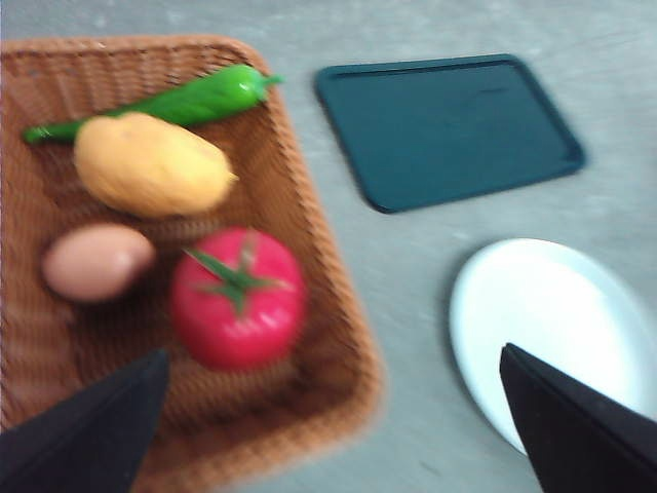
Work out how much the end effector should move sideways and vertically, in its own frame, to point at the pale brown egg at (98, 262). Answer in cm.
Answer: Left 13.9 centimetres; down 3.3 centimetres.
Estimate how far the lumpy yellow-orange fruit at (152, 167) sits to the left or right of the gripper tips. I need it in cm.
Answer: Left 11.3 centimetres.
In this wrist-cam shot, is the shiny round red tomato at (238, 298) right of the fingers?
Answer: No.
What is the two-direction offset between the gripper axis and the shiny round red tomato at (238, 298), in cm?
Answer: Left 5.3 centimetres; down 4.2 centimetres.
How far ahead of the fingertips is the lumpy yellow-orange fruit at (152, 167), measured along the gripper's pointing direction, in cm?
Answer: 17.9 centimetres.
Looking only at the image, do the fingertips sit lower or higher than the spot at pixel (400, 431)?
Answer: Higher.
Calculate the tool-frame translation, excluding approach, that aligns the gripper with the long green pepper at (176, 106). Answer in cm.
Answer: Left 11.4 centimetres; up 4.8 centimetres.
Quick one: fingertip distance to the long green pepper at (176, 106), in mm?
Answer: 270 millimetres.
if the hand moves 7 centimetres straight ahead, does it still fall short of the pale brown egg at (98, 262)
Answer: Yes.
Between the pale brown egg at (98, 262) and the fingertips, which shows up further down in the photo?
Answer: The fingertips.
